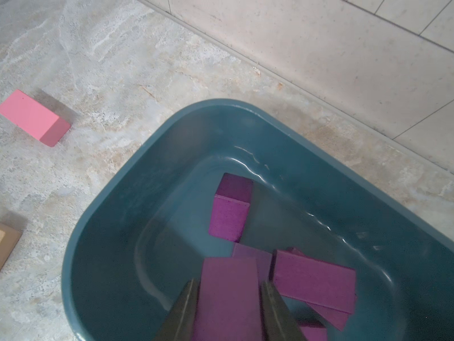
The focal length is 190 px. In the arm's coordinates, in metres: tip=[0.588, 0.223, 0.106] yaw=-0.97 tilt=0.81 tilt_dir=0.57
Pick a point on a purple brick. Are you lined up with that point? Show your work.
Purple brick: pixel (229, 307)
Where the gripper would land, going straight down: (232, 284)
Offset right in the picture ~ -0.003 m
Offset up in the picture ~ -0.004 m
Picture right, in the arm's axes = (cos(yaw), sin(yaw)) = (cos(-0.97), sin(-0.97)) = (0.565, -0.825)
Picture up, in the arm's axes = (-sin(yaw), cos(yaw)) = (0.825, 0.565)
Move = offset right * picture right + offset up * picture up = -0.003 * (0.565, -0.825) + (-0.004) * (0.825, 0.565) = (-0.005, 0.000) m
Target = tip + move = (0.588, 0.223) + (-0.005, 0.000) = (0.583, 0.223) m
Length of the move = sqrt((-0.005)**2 + 0.000**2) = 0.005 m
Lined up (within 0.02 m)? 0.005 < 0.02, so yes
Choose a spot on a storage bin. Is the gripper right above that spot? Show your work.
Storage bin: pixel (129, 191)
Where the gripper would land, going straight down: (232, 284)
Offset right in the picture ~ -0.073 m
Offset up in the picture ~ 0.050 m
Picture right, in the arm's axes = (cos(yaw), sin(yaw)) = (cos(-0.97), sin(-0.97)) = (0.565, -0.825)
Picture up, in the arm's axes = (-sin(yaw), cos(yaw)) = (0.825, 0.565)
Move = offset right * picture right + offset up * picture up = -0.073 * (0.565, -0.825) + 0.050 * (0.825, 0.565) = (0.000, 0.088) m
Target = tip + move = (0.588, 0.223) + (0.000, 0.088) = (0.588, 0.311) m
Length of the move = sqrt(0.000**2 + 0.088**2) = 0.088 m
Lined up (within 0.02 m)? 0.088 >= 0.02, so no
